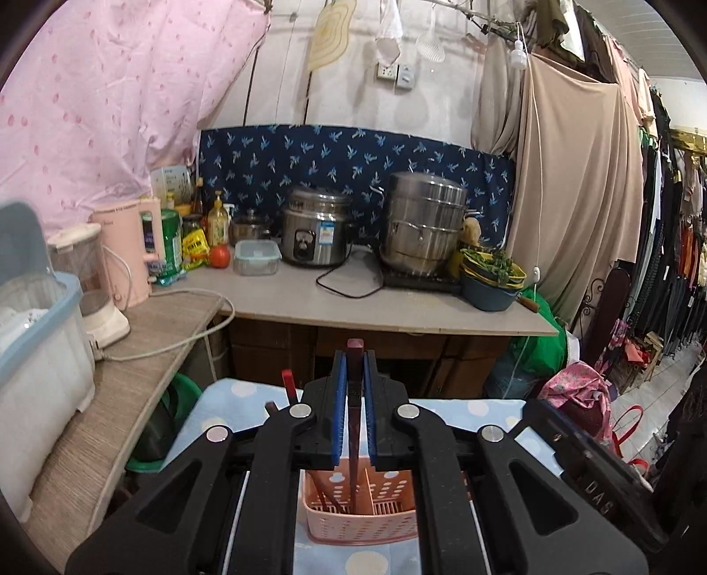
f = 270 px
How far into the scene is the pink kettle located at (131, 248), counting from the camera in centimetres?
Looks like 46.7 centimeters.
Depth to pixel (321, 324), please. Report lengths in centimetres.
Roughly 65.5 centimeters.
Give me the range from the camera to the rice cooker located at (316, 239). Report lengths in centimetres.
The rice cooker located at (316, 239) sits about 87.7 centimeters away.
Give me the range from the camera to pixel (316, 364). Report lengths in centimetres.
About 101.2 centimeters.
